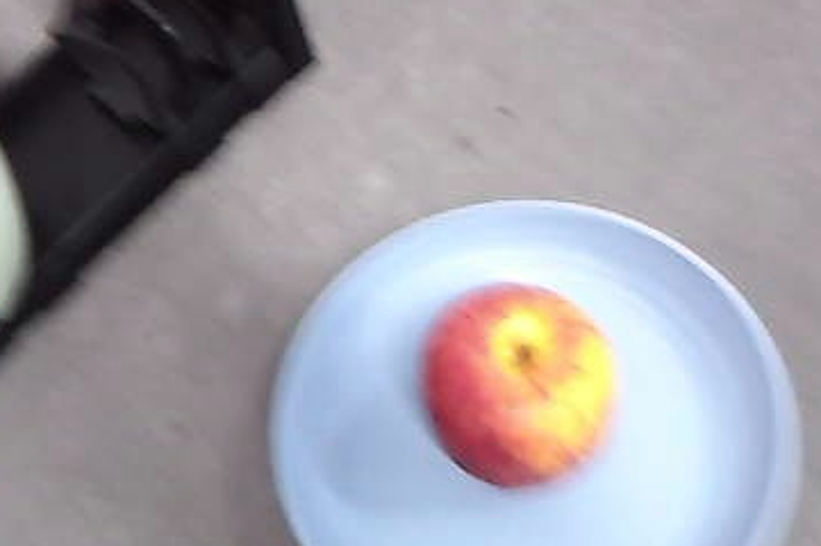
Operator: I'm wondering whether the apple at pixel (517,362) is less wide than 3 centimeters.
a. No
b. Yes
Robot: a
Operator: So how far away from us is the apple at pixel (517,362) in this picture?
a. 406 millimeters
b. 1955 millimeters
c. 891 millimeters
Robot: a
